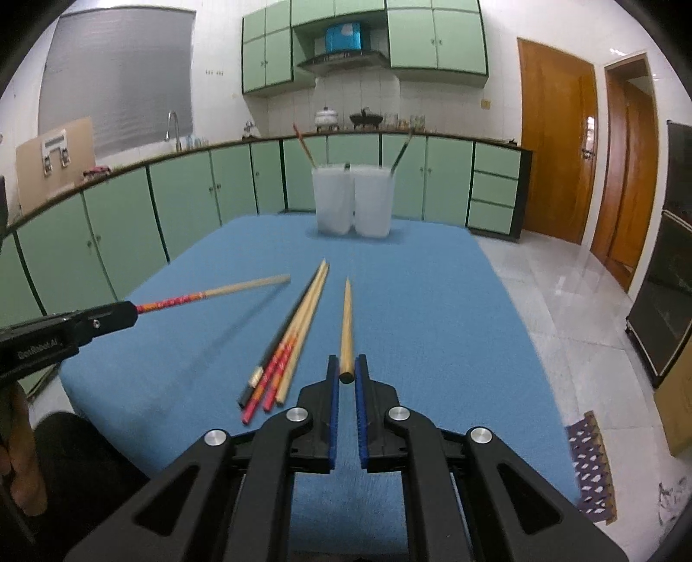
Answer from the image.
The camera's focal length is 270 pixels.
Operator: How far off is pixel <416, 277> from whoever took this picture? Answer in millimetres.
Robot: roughly 354 mm
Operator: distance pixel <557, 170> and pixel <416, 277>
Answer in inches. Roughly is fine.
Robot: roughly 104 in
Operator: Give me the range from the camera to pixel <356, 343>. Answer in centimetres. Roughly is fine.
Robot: roughly 25 cm
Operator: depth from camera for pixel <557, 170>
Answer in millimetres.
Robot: roughly 1728 mm
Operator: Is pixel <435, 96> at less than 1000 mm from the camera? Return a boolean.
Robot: false
